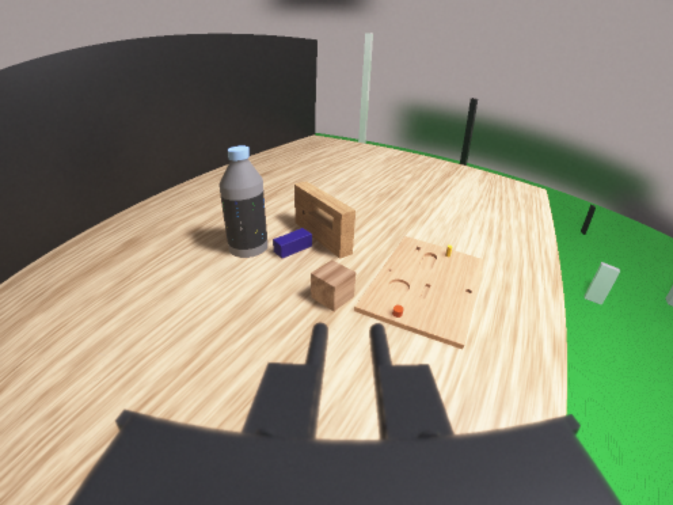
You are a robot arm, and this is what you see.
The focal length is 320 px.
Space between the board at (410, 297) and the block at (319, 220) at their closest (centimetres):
5.7 centimeters
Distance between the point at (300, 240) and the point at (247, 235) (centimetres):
8.2 centimeters
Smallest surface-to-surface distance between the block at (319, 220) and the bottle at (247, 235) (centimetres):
7.2 centimeters
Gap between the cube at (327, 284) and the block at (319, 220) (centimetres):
6.1 centimeters
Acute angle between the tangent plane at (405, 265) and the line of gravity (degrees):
90 degrees
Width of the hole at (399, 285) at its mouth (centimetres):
3.0 centimeters
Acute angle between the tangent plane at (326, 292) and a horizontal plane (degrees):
89 degrees
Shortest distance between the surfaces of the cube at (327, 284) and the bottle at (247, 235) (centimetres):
12.9 centimeters
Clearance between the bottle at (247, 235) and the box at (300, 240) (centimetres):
1.5 centimeters
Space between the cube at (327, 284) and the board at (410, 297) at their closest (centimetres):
1.2 centimeters
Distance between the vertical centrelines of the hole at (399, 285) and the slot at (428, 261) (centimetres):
8.2 centimeters
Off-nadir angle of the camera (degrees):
57 degrees
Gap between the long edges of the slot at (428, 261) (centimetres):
2.1 centimeters
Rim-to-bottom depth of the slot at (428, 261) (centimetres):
0.6 centimeters
